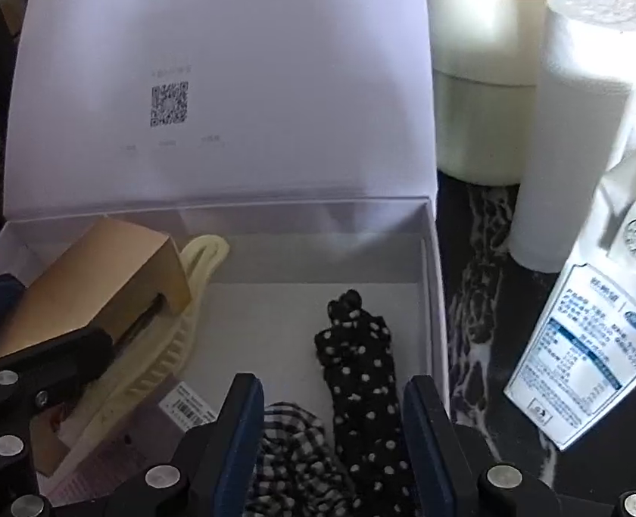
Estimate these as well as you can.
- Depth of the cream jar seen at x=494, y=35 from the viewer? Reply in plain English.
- The cream jar seen at x=494, y=35 sits 6.8 inches from the camera.
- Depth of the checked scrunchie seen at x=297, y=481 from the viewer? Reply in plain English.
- The checked scrunchie seen at x=297, y=481 sits 5.8 inches from the camera.
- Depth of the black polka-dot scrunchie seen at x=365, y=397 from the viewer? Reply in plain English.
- The black polka-dot scrunchie seen at x=365, y=397 sits 6.5 inches from the camera.
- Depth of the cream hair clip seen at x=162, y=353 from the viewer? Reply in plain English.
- The cream hair clip seen at x=162, y=353 sits 7.3 inches from the camera.
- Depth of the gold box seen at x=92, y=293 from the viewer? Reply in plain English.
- The gold box seen at x=92, y=293 sits 6.1 inches from the camera.
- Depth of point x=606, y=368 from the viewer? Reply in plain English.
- Point x=606, y=368 sits 4.5 inches from the camera.
